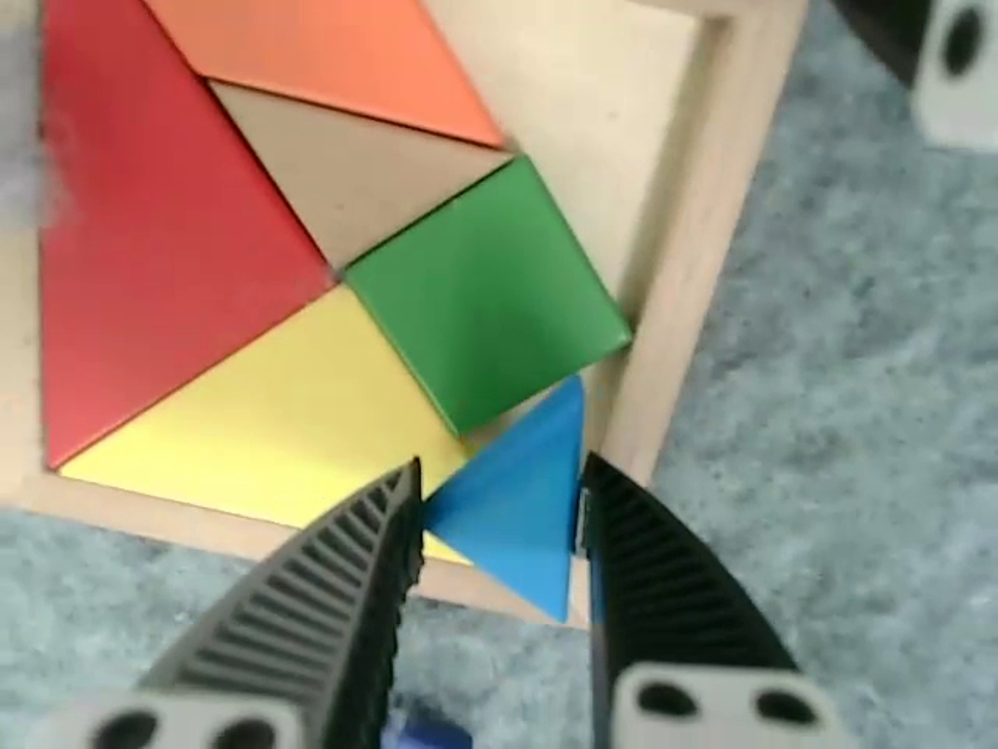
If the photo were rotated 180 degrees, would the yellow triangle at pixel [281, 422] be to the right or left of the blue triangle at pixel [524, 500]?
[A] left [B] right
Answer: B
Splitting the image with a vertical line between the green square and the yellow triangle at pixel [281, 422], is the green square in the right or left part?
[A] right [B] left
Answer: A
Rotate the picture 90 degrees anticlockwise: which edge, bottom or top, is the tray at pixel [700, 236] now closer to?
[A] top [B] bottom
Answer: A
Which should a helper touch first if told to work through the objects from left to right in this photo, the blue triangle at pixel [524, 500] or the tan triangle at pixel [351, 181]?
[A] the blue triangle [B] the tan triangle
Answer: B
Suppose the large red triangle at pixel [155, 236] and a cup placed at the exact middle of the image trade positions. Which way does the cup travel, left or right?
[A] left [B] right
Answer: A
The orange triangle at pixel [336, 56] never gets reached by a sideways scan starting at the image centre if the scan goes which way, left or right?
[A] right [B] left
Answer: A
